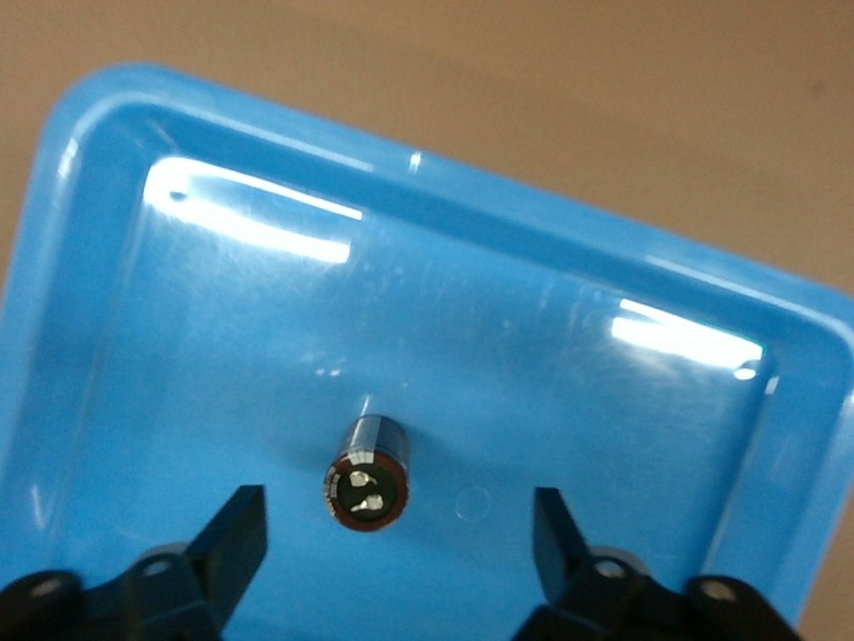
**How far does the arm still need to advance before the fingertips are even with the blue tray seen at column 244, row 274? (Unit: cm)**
6 centimetres

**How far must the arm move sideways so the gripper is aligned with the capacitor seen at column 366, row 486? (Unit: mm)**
left: 12 millimetres

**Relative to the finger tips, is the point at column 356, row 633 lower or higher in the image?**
lower

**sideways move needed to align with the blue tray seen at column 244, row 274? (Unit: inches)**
left: 3 inches

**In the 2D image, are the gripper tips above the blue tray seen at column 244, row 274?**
no

